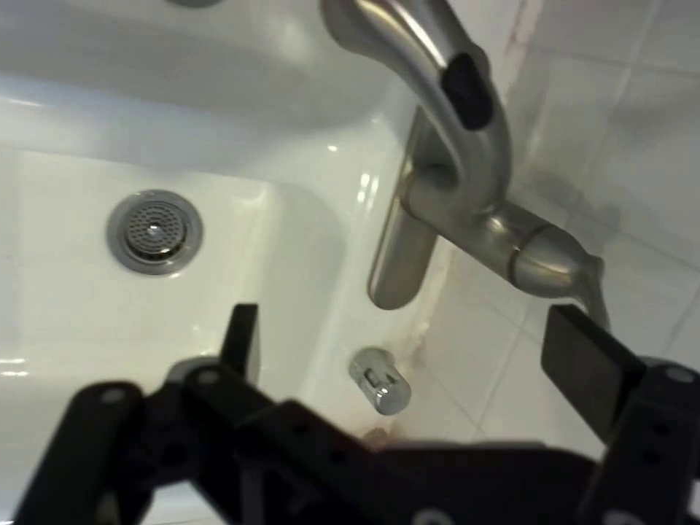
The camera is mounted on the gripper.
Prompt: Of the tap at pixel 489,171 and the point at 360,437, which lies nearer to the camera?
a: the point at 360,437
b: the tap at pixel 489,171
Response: b

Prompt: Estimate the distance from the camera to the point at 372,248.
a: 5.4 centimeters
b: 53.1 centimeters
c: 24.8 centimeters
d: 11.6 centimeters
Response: b

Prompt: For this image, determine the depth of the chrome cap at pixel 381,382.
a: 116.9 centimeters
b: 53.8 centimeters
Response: b

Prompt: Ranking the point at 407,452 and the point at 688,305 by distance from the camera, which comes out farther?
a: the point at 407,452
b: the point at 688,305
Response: b

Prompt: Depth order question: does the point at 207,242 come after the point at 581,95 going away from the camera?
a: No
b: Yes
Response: b

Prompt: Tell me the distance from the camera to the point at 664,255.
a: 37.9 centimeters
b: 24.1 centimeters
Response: a

